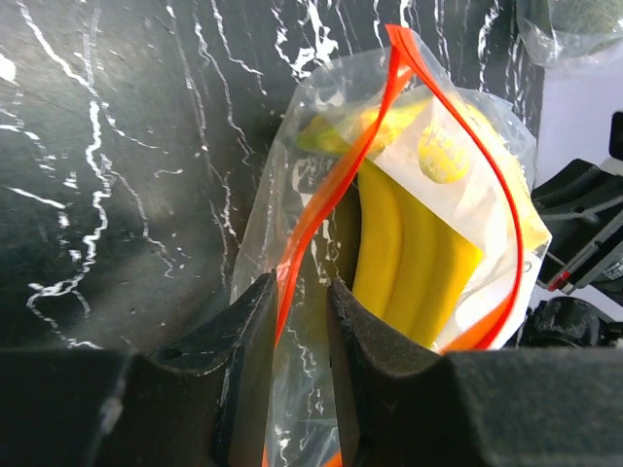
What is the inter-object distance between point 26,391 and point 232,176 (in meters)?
0.176

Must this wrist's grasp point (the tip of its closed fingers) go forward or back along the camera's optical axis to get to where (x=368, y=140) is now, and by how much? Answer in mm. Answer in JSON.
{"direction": "forward", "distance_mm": 32}

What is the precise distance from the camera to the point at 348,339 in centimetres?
8.7

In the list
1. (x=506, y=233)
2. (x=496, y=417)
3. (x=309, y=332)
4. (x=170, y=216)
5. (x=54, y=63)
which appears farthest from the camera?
(x=309, y=332)

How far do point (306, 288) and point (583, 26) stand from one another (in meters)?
0.405

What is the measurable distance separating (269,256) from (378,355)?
15.9 centimetres

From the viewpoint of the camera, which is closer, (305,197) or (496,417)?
(496,417)

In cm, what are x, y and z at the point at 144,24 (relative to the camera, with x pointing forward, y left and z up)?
(15.5, 6.6, 8.7)

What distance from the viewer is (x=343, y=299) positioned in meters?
0.114

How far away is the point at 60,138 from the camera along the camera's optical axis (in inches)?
5.58

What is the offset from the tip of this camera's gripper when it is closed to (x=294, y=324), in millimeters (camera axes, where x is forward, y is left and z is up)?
(109, 5, -41)

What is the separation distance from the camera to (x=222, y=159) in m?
0.194

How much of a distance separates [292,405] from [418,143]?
7.81 inches

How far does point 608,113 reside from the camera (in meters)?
0.566

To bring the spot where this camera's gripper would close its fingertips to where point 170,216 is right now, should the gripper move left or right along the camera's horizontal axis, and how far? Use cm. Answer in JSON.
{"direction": "left", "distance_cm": 6.1}

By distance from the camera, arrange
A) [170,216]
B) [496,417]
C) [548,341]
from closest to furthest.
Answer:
[496,417]
[170,216]
[548,341]

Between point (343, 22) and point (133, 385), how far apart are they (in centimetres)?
25.4

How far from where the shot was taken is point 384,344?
3.18 inches

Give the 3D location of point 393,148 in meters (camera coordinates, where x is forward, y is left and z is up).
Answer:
(0.194, -0.045, 0.045)

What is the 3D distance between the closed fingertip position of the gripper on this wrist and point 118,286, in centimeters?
8.3

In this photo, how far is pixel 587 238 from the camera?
285 mm

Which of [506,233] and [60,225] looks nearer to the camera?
[60,225]

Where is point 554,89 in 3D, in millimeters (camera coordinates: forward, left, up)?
(597, -396, 232)

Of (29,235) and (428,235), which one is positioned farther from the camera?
(428,235)

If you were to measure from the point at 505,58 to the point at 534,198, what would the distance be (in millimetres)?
229

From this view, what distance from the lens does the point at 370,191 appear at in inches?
9.59

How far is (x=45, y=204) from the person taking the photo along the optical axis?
5.59 inches
